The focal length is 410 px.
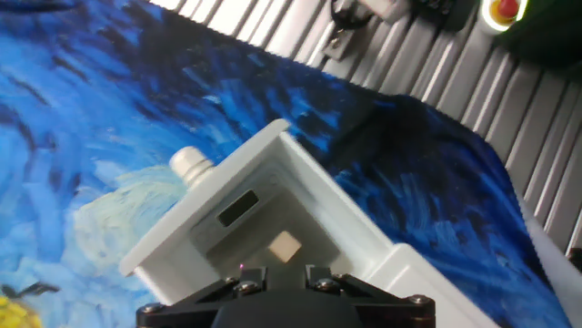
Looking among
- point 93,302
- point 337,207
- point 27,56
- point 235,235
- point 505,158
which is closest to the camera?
point 337,207

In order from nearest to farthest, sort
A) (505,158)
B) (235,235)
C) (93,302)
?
(235,235) → (93,302) → (505,158)

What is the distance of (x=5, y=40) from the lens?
19.48 inches

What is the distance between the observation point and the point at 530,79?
0.573 meters

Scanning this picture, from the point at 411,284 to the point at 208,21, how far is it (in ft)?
1.323

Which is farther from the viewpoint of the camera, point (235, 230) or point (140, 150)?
point (140, 150)

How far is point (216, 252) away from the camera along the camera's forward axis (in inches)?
14.83

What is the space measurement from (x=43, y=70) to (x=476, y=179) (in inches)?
21.75

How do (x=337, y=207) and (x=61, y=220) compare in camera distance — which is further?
(x=61, y=220)

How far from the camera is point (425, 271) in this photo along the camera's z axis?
30.9 centimetres

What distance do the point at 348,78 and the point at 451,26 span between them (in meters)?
0.165

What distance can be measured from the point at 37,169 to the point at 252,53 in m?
0.288

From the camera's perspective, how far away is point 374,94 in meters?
0.540

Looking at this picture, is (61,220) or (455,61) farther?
(455,61)

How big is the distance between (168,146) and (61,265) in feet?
0.577

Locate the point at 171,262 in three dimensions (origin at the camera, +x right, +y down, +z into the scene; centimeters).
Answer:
(-10.9, 9.1, 36.7)

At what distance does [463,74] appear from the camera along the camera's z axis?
562 mm

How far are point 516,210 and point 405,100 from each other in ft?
0.633

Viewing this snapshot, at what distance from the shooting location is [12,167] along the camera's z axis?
18.61 inches

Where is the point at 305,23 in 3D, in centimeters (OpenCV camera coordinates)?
(1.5, -18.1, 54.6)

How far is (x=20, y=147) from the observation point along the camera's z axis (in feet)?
1.566

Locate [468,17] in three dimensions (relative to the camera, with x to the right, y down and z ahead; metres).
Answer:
(0.243, -0.198, 0.574)

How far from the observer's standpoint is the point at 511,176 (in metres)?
0.545
